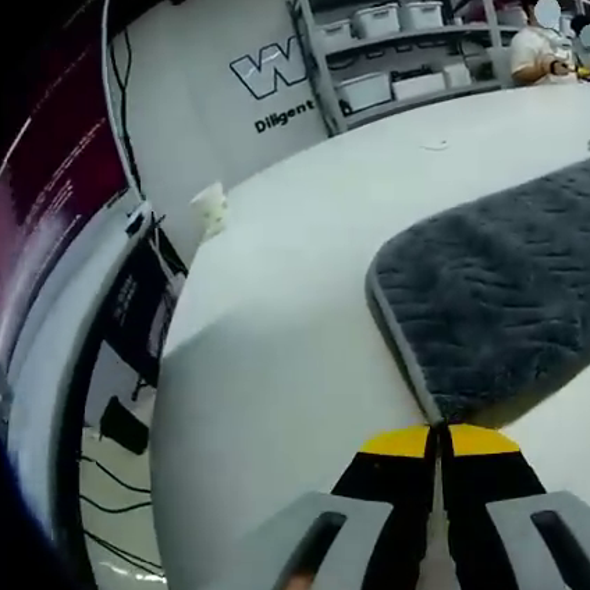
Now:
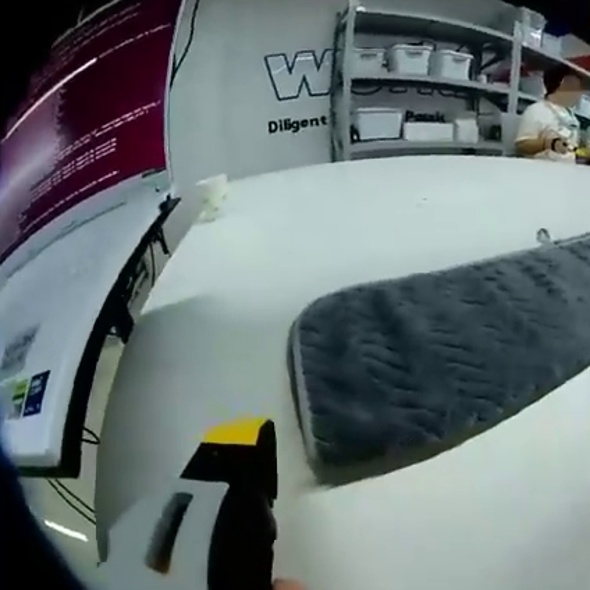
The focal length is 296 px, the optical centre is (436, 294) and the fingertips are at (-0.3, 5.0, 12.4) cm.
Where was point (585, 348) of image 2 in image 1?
out of view
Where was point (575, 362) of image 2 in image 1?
out of view
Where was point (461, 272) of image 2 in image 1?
[533, 184]
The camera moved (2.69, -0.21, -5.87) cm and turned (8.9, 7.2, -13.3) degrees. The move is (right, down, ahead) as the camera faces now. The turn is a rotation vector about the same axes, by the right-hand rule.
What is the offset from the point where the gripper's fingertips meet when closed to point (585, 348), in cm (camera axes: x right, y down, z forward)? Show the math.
In image 1: out of view, so can't triangulate
Depth by eye ~ 22.2 cm
Right of the camera ~ 12.4 cm
Down from the camera ~ 4.5 cm
Offset = (right, down, depth) - fingertips = (12.4, 4.5, 22.2) - (-0.3, 5.0, 12.4) = (12.7, -0.5, 9.8) cm
Would closing now pinch that exact spot? no
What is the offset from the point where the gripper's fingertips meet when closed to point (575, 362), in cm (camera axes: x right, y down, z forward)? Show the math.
In image 1: out of view, so can't triangulate
Depth by eye ~ 21.0 cm
Right of the camera ~ 10.9 cm
Down from the camera ~ 5.3 cm
Offset = (right, down, depth) - fingertips = (10.9, 5.3, 21.0) - (-0.3, 5.0, 12.4) = (11.2, 0.3, 8.6) cm
Would closing now pinch that exact spot? no
